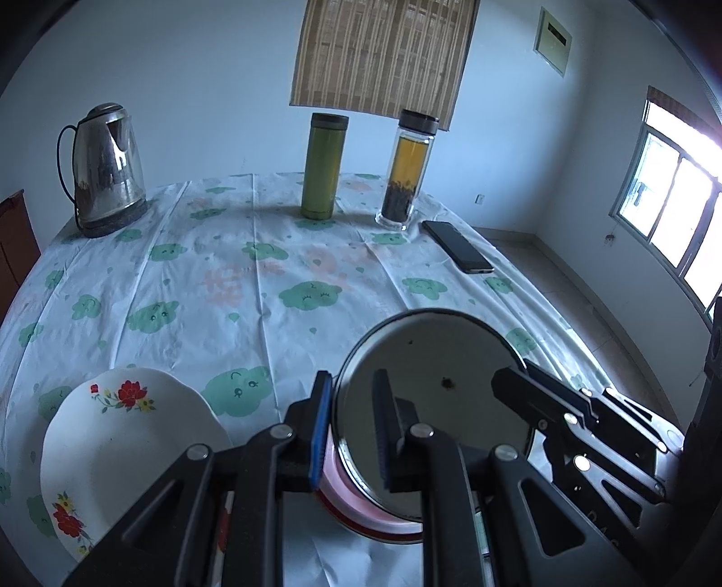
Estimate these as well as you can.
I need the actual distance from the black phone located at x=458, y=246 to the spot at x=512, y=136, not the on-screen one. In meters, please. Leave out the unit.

2.334

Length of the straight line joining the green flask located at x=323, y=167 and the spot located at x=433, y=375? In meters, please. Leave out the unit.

0.380

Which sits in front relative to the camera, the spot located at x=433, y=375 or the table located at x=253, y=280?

spot located at x=433, y=375

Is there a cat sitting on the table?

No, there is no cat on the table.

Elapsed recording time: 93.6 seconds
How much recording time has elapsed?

93.6 seconds

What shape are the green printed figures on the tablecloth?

Smiling clouds

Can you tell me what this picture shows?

Black gripper jaws reach over a cloth-covered table holding a floral dish, a round lid-like object, a kettle, two bottles and a phone.

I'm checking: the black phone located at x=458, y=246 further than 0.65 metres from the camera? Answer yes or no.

no

